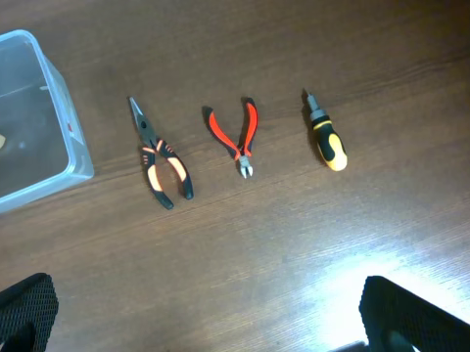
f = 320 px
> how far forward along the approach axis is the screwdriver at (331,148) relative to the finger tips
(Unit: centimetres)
~33.1 centimetres
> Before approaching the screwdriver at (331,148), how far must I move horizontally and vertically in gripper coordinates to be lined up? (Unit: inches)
Right: 6.4 inches / down: 2.8 inches
